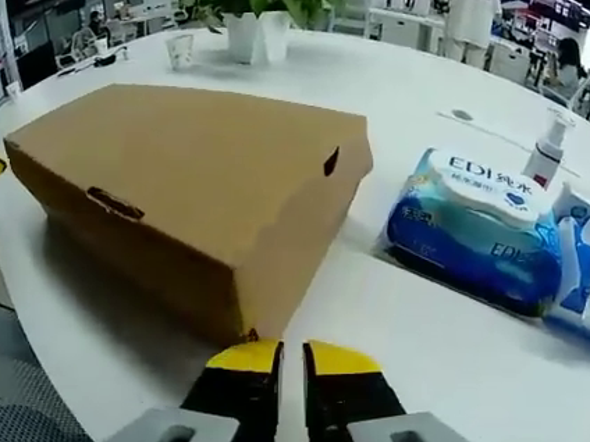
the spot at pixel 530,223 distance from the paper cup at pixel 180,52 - 72 cm
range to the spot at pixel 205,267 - 9 cm
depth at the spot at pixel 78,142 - 15 cm
